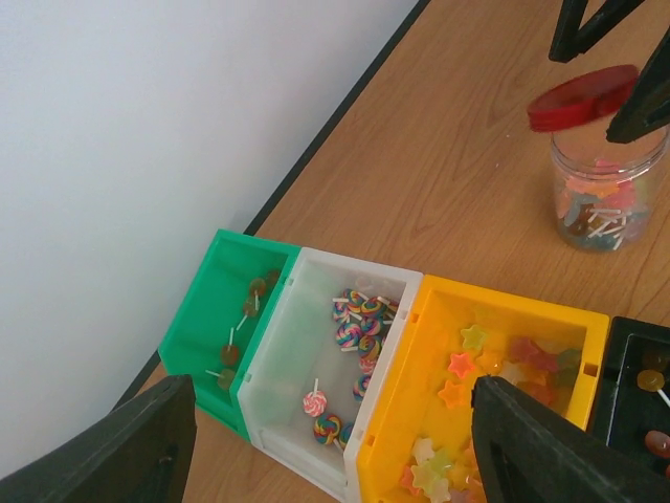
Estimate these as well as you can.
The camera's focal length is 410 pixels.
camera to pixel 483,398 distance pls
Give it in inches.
About 3.5 inches.
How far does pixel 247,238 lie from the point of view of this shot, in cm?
About 41.9 centimeters.
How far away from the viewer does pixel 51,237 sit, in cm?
About 40.1 centimeters.
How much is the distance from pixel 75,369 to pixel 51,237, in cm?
About 17.5 centimeters.
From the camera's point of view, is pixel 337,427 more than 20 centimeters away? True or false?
True.
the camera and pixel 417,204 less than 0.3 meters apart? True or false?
False.
